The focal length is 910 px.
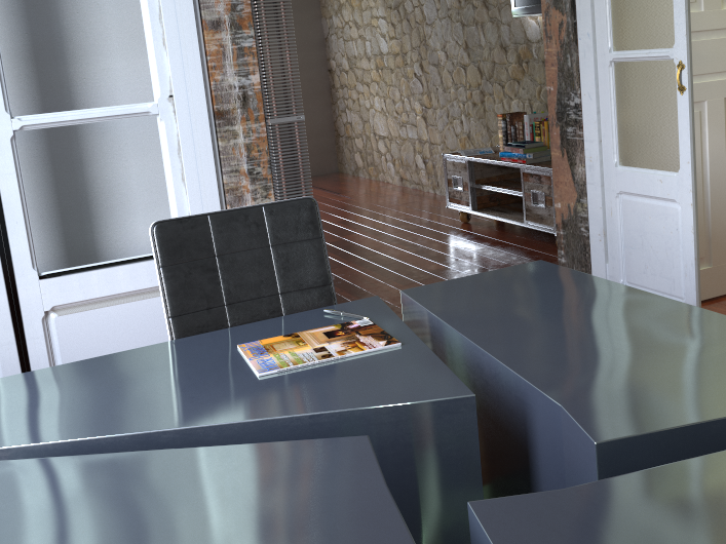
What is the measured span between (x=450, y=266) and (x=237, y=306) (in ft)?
10.2

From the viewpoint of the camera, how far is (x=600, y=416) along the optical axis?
1.47 m

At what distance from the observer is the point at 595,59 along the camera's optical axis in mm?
3530

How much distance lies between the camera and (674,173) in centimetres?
326

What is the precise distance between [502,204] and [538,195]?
0.87 meters

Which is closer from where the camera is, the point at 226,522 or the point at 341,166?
the point at 226,522

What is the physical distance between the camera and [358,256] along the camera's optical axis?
19.1 feet

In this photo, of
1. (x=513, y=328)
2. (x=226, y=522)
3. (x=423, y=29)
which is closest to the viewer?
(x=226, y=522)

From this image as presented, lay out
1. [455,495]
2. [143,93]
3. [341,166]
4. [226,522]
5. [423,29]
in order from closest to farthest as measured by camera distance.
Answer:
[226,522] < [455,495] < [143,93] < [423,29] < [341,166]

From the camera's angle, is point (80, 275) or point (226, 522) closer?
point (226, 522)

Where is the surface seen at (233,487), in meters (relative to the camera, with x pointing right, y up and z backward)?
(-0.19, -0.32, -1.39)

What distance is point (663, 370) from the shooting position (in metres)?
1.63

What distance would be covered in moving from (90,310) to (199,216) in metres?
0.68

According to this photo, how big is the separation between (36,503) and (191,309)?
87cm

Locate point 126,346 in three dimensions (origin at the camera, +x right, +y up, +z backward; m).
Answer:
(-0.71, -0.22, -2.83)

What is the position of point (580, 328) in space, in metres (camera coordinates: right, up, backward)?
(0.46, -0.12, -1.90)

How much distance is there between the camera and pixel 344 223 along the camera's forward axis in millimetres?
6966

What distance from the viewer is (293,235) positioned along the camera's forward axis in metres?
2.34

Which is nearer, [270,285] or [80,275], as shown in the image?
[270,285]

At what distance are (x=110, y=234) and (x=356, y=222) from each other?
396 cm

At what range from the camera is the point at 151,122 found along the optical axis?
121 inches

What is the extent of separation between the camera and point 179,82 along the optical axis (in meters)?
2.71

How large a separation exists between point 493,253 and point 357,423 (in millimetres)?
3968
